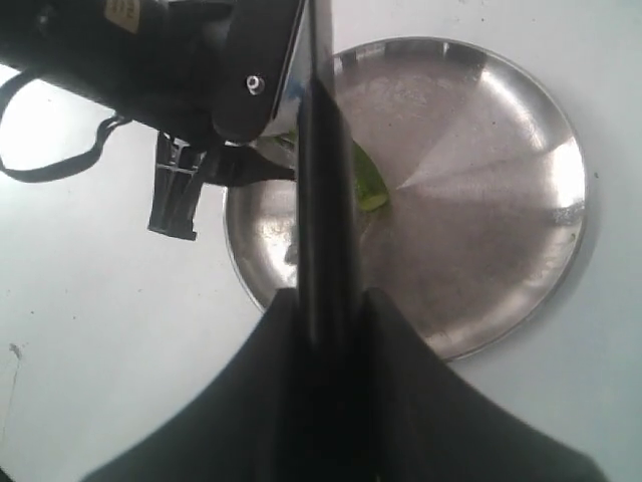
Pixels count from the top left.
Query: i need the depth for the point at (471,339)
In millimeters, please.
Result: 337 mm
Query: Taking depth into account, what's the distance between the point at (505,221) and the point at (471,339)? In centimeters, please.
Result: 9.3 cm
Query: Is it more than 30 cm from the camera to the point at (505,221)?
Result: yes
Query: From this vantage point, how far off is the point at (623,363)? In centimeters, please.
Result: 31.5 cm
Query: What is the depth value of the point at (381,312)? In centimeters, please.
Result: 11.2 cm
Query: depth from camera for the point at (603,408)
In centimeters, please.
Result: 30.6 cm
